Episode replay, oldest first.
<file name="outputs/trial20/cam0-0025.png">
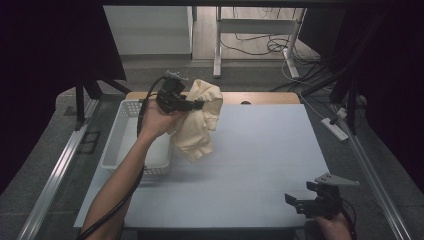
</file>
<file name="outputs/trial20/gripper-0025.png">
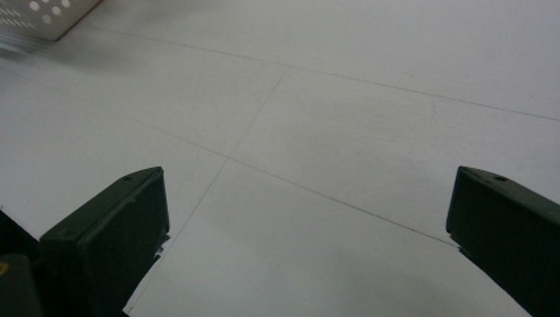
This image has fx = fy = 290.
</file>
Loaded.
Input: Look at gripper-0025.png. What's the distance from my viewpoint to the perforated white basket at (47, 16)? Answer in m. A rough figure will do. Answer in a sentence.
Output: The depth is 0.32 m.
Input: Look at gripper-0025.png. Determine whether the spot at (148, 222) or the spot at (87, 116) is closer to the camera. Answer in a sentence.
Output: The spot at (148, 222) sits closer.
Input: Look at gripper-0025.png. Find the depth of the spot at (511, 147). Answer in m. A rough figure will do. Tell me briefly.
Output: Depth: 0.16 m.
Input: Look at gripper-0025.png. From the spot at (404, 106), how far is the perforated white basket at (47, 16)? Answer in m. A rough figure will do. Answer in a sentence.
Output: That's roughly 0.39 m.
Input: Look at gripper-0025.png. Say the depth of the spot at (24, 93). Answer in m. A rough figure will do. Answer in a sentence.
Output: It's roughly 0.30 m from the lens.
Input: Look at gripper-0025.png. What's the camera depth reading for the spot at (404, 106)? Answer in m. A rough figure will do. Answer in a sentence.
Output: It's about 0.19 m away.
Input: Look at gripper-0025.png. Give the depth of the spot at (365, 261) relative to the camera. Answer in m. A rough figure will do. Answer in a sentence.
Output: The depth is 0.15 m.
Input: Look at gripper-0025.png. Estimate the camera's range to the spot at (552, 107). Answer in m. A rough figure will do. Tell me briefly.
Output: Roughly 0.17 m.
